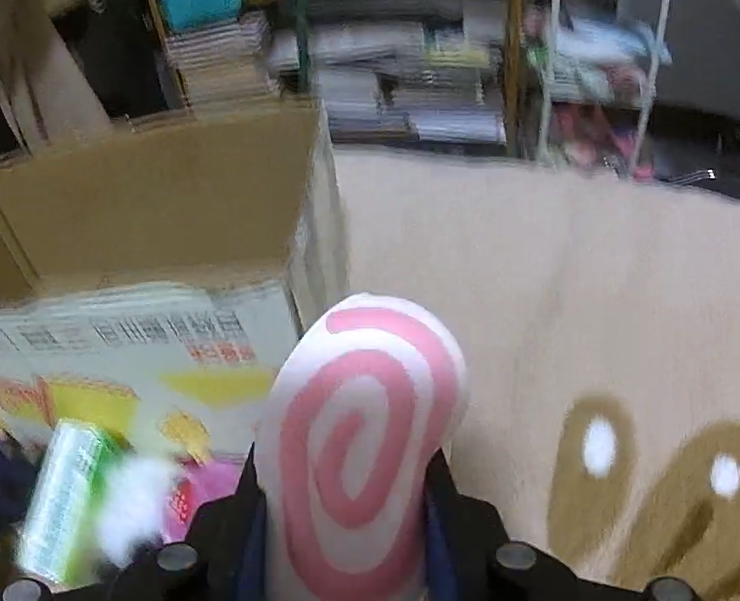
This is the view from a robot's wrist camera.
Please estimate how far the beige paw-print rug at pixel (729,355) lies from the pink swirl at pixel (356,474).
~28.2 centimetres
Please estimate how far pixel (485,552) lies from pixel (198,237).
~28.8 centimetres
Please estimate how far pixel (518,327) lies from pixel (606,513).
~11.8 centimetres
Please estimate how far pixel (271,359) lies from pixel (522,316).
~16.6 centimetres
Please tell me the depth of the pink swirl at pixel (356,474) as seen from the camera.
~9.4 centimetres
Let me know the depth of the beige paw-print rug at pixel (729,355).
~26.5 centimetres
